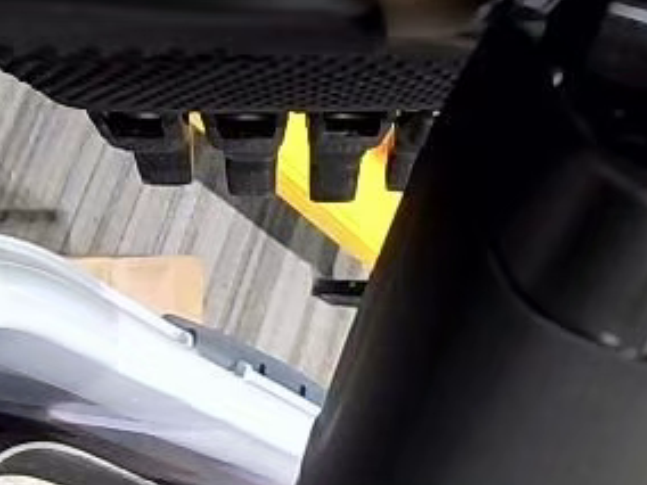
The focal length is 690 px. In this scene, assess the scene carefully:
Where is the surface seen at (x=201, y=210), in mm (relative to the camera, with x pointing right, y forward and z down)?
(-159, 873, -37)

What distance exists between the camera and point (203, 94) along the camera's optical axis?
0.085 metres

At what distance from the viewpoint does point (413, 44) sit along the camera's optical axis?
0.065 metres

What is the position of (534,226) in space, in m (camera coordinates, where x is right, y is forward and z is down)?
(0.016, 0.055, -0.001)

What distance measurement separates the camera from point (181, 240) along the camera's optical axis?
851 millimetres

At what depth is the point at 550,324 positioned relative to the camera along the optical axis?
56 mm

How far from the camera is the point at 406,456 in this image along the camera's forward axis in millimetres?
67

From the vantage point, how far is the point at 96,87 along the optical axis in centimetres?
8.4

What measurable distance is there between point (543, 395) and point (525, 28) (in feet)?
0.100

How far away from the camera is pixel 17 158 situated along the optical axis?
2.253 ft

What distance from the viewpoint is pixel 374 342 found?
0.068 meters

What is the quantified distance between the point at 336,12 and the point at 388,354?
32 millimetres

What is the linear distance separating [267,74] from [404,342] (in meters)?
0.035

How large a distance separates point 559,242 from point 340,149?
8.2 cm

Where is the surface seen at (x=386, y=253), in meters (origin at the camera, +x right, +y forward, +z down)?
(0.006, 0.069, 0.001)

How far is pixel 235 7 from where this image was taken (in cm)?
5.8
